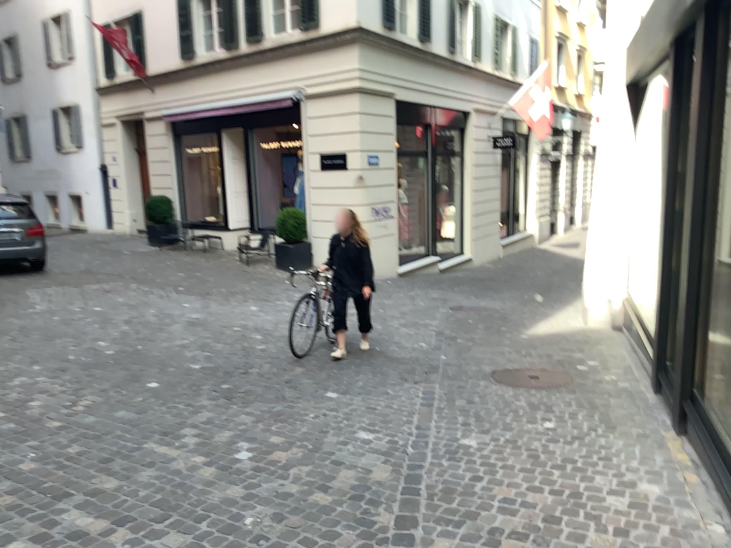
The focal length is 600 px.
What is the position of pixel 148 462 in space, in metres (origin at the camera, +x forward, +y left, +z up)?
(3.52, 1.23, -1.10)

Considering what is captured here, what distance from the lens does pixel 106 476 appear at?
3314 millimetres

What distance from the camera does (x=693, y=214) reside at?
3.69m

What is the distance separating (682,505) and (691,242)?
161cm

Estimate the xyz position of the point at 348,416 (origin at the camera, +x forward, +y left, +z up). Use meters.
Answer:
(4.43, 0.08, -1.05)

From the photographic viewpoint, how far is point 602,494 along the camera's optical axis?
3.08m

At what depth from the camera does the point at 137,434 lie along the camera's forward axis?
13.0 feet

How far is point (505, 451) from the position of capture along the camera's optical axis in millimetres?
3721

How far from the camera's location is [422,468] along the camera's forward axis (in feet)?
11.6

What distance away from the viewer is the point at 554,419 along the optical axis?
13.8ft

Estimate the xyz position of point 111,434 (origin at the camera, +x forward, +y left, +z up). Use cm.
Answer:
(395, 162, -104)

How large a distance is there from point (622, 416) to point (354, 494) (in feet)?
6.97

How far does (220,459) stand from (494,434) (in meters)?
1.78

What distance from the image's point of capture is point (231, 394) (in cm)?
489

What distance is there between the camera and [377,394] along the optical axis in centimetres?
500
